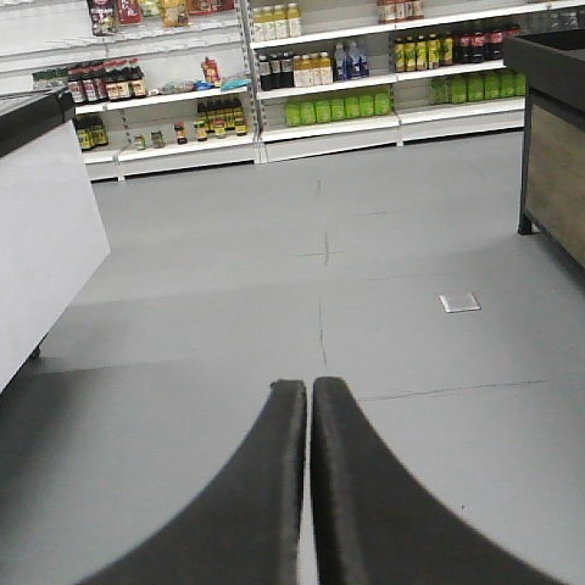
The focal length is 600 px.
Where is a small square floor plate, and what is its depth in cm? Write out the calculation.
Location: (455, 304)
Opposite edges: (442, 303), (477, 301)
Size in the image = sqrt((477 - 442)^2 + (303 - 301)^2) = 35 px
True size: about 11.5 cm
Distance = focal length * true size / size in the image = 600 * 11.5 / 35 = 197.1 cm
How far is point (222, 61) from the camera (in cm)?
405.0
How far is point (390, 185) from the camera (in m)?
3.198
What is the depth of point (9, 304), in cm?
134.1
